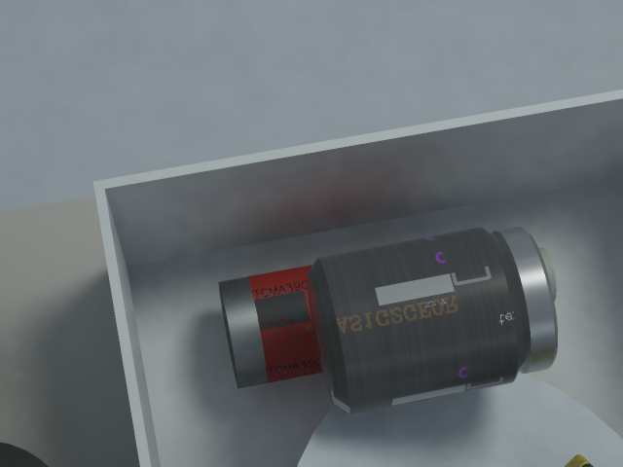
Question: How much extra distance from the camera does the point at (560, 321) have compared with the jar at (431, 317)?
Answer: 6.0 in

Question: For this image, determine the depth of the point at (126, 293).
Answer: 25.3 in

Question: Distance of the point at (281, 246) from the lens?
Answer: 28.8 in

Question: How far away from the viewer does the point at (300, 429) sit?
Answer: 27.4 in

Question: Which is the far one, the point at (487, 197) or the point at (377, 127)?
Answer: the point at (377, 127)

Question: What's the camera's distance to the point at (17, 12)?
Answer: 71.6 in

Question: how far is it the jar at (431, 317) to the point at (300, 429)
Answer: 6.1 in

